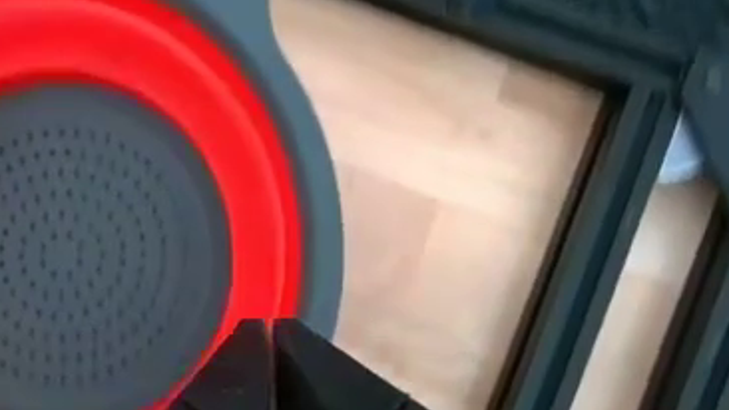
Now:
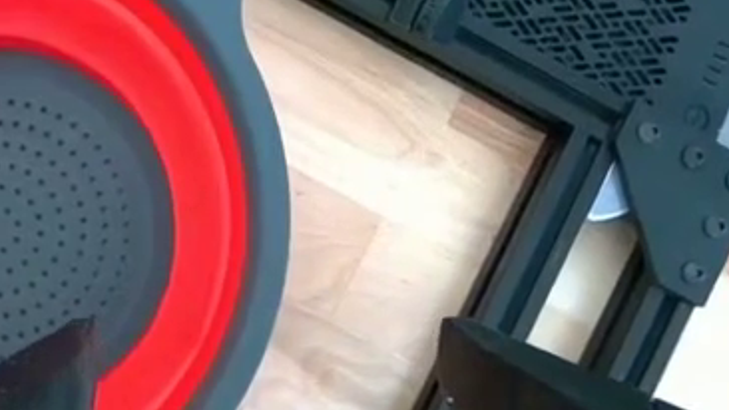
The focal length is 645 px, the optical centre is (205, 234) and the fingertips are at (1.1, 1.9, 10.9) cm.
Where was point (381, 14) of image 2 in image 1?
out of view
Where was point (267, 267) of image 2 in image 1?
[324, 265]
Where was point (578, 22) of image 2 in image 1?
out of view
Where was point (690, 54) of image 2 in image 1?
out of view
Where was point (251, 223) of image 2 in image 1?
[303, 222]
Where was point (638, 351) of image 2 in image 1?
out of view
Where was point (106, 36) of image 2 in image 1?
[141, 57]
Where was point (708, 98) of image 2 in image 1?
out of view
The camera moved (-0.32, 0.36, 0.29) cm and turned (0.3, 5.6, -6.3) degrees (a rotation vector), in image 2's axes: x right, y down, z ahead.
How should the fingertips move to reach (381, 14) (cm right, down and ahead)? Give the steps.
Same point in image 1: out of view, so can't triangulate
Depth by eye ≈ 24.9 cm
Right of the camera = (x - centre x) × depth / focal length = (381 - 205) × 24.9 / 645 = 6.8 cm
Down from the camera = (y - centre y) × depth / focal length = (14 - 234) × 24.9 / 645 = -8.5 cm
From the fingertips = (right, down, depth) - fingertips = (6.8, -8.5, 24.9) - (1.1, 1.9, 10.9) = (5.7, -10.4, 14.0) cm
Between the fingers? no
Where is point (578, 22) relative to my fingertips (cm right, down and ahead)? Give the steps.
Same point in image 1: out of view, so can't triangulate
Depth by eye ≈ 25.2 cm
Right of the camera ≈ 14.8 cm
Down from the camera ≈ -8.4 cm
From the fingertips = (right, down, depth) - fingertips = (14.8, -8.4, 25.2) - (1.1, 1.9, 10.9) = (13.7, -10.3, 14.3) cm
Between the fingers? no
